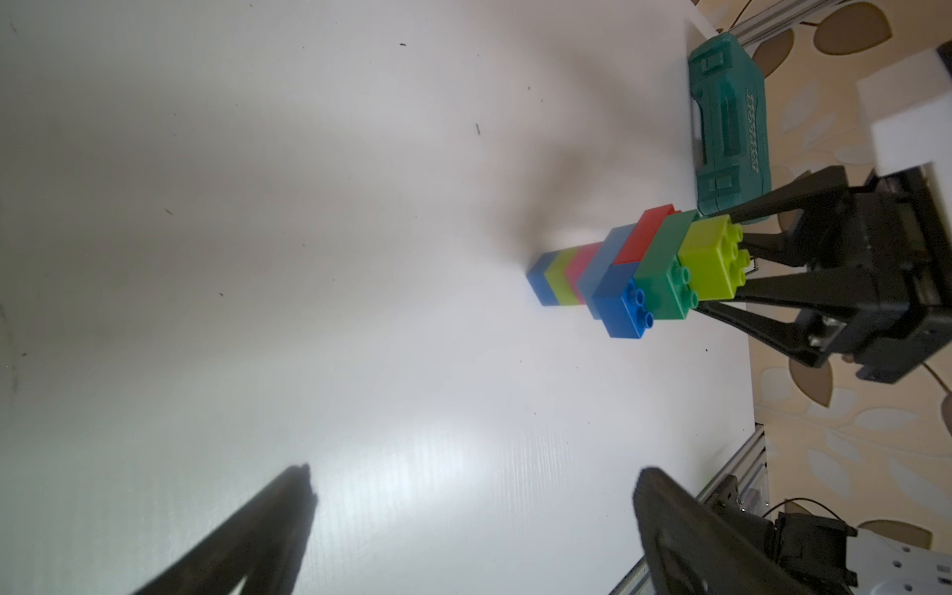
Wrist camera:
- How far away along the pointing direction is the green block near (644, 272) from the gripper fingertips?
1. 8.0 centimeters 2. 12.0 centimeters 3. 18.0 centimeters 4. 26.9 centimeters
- 2
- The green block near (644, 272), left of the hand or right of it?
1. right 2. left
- 1
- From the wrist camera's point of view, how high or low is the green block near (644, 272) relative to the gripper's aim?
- up: 1.0 centimeters
